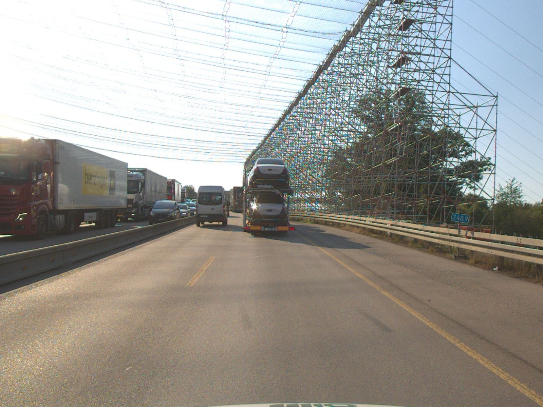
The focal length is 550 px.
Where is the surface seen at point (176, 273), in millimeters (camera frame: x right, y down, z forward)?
(-2145, 1502, 12444)

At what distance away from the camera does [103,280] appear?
11119mm

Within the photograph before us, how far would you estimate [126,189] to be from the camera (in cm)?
3659

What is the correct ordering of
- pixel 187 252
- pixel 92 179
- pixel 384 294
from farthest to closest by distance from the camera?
pixel 92 179 > pixel 187 252 > pixel 384 294

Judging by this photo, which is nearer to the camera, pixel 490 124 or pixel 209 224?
pixel 490 124

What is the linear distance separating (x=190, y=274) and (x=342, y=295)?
3.92 m

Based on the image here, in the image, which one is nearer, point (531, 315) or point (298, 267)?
point (531, 315)

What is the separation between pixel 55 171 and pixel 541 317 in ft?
67.3

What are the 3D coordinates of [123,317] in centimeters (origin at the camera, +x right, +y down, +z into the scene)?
(-200, 147, 748)

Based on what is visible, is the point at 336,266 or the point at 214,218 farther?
the point at 214,218

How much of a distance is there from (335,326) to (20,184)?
17200 mm

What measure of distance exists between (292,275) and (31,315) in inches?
238

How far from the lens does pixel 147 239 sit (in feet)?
77.9

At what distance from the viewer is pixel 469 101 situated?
117ft

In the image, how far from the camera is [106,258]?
1560cm

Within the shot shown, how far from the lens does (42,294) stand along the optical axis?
949 cm

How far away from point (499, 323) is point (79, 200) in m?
22.8

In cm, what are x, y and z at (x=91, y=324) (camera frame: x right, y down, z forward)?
(-226, 145, 695)

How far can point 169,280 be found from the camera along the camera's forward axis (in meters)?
11.3

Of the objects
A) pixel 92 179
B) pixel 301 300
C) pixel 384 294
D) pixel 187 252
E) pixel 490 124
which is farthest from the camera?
pixel 490 124

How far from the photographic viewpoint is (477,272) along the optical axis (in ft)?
44.2

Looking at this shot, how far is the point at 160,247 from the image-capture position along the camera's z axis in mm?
19598

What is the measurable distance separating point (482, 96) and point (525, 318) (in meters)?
27.9
